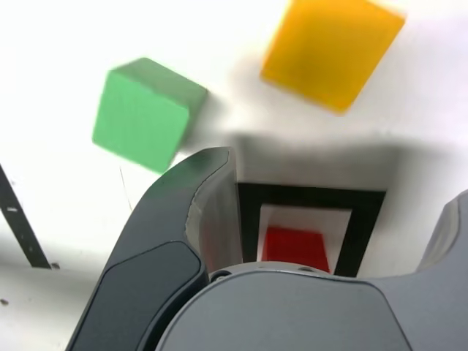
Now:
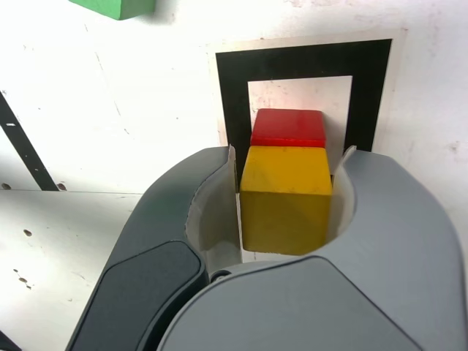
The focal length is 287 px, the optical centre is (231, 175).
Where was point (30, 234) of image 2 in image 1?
[7, 304]
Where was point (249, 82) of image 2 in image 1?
[263, 205]
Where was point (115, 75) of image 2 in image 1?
[136, 185]
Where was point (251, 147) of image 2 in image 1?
hidden
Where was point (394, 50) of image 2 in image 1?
[386, 199]
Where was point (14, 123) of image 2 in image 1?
[17, 209]
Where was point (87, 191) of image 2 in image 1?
[83, 271]
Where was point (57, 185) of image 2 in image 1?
[50, 264]
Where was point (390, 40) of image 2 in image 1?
[385, 192]
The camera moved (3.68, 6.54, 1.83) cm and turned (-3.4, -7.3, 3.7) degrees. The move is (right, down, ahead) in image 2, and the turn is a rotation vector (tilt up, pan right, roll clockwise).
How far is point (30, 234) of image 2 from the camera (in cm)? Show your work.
In image 1: (7, 304)
Lens distortion: small
Without the rotation = (7, 304) rotated by (3.4, 7.3, -3.7) degrees = (72, 286)
Disparity in y = 286 - 234 = 52 px
Pixels from centre = 286 - 175 = 111 px
Depth = (focal length * move down - pixels from centre * move ahead) / disparity = (287 * 6.54 - 111 * 1.83) / 52 = (1876.98 - 203.13) / 52 = 1673.85 / 52 = 32.2 cm
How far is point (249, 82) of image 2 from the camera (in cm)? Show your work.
In image 1: (263, 205)
Lens distortion: small
Without the rotation = (263, 205) rotated by (3.4, 7.3, -3.7) degrees = (302, 185)
Disparity in y = 185 - 82 = 103 px
Pixels from centre = 185 - 175 = 10 px
Depth = (focal length * move down - pixels from centre * move ahead) / disparity = (287 * 6.54 - 10 * 1.83) / 103 = (1876.98 - 18.3) / 103 = 1858.68 / 103 = 18.0 cm
